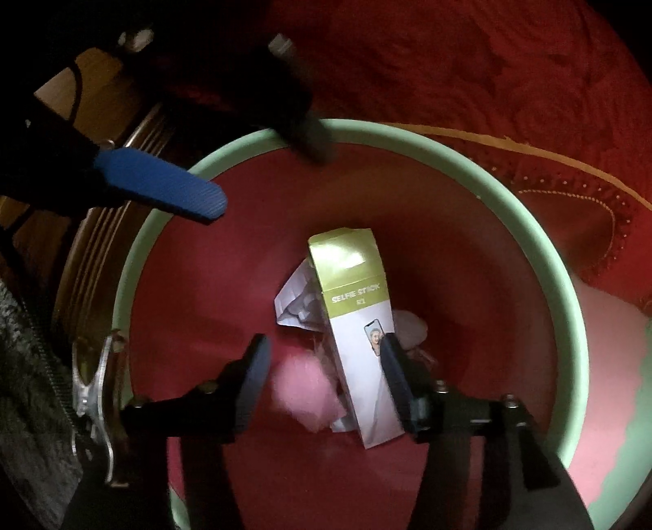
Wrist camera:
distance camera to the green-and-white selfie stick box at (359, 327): 20.3cm
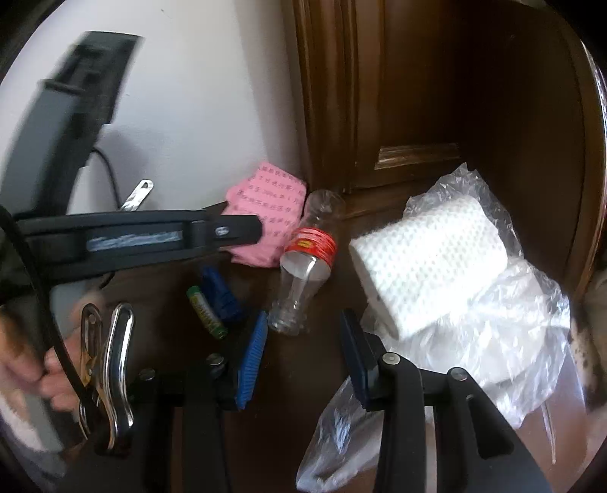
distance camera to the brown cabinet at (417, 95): 15.1cm
